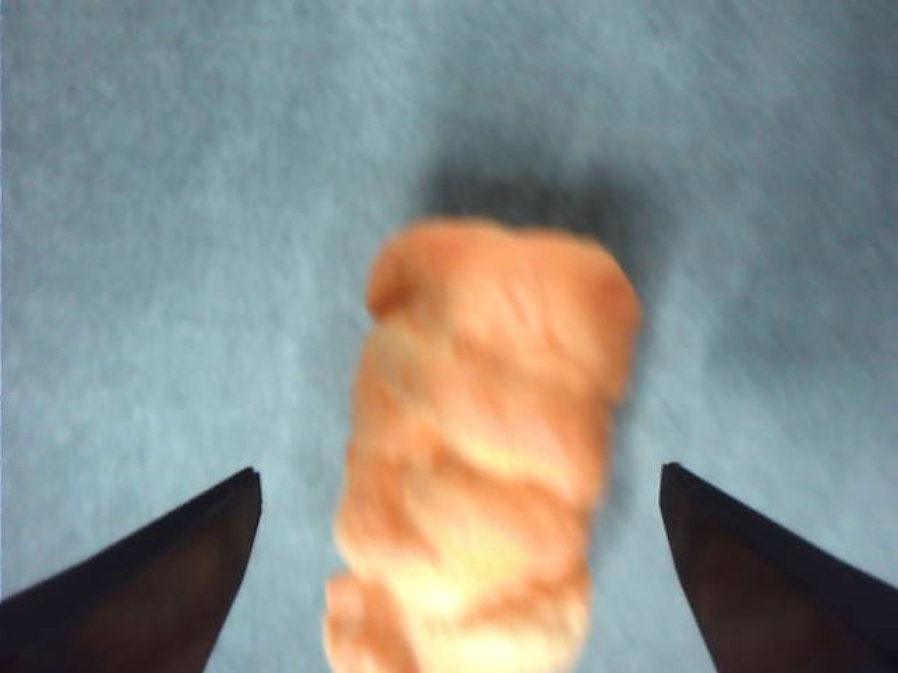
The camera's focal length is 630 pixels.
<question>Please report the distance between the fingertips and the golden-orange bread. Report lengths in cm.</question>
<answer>1.3 cm.</answer>
